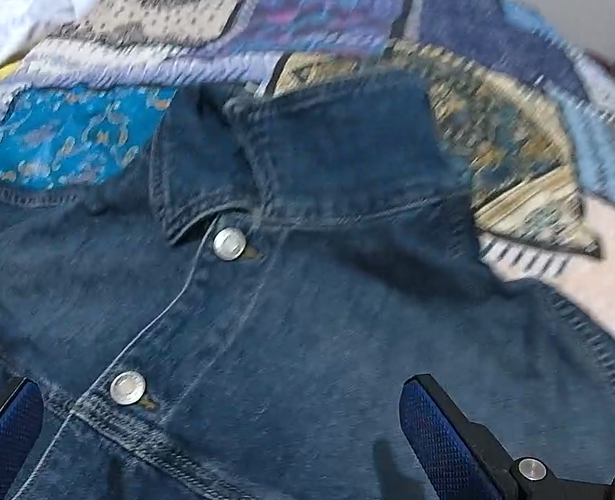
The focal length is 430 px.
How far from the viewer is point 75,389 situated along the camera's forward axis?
0.174 meters

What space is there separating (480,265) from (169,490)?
17.6cm

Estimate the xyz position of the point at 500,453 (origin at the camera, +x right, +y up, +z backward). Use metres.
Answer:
(0.043, -0.042, -0.077)

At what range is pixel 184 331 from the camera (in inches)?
7.75

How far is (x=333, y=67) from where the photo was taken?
28.8 centimetres

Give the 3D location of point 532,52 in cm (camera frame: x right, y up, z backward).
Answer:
(25.7, 20.8, -37.9)

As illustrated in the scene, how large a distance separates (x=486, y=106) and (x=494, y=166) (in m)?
0.056

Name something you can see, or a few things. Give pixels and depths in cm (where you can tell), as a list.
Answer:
- blue denim jacket (270, 341): 19.4 cm
- patchwork quilt (325, 17)

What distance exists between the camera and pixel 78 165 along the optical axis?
0.313m

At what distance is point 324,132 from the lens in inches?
8.84

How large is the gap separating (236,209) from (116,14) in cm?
39.2

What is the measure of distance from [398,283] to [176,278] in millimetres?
118

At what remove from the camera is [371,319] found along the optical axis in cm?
20.0

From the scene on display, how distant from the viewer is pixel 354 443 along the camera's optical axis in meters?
0.160

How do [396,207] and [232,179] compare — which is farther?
[232,179]

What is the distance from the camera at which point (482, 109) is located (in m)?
0.275

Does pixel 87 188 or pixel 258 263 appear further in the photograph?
pixel 87 188

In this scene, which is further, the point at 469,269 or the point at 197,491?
the point at 469,269
